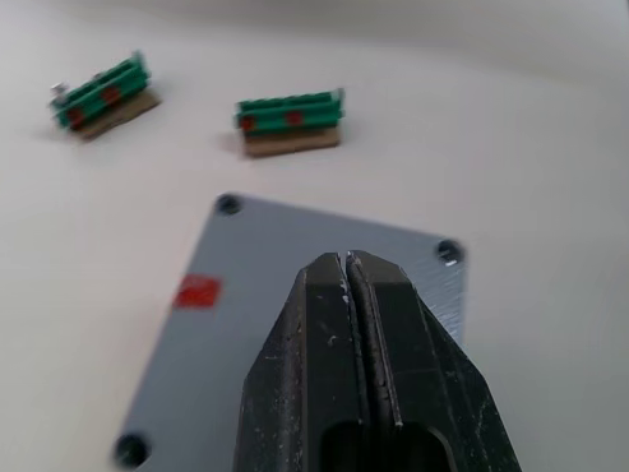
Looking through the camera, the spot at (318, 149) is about 23.5 centimeters away.
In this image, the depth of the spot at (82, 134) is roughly 23.1 centimeters.
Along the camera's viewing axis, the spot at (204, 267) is 13.0 centimeters out.
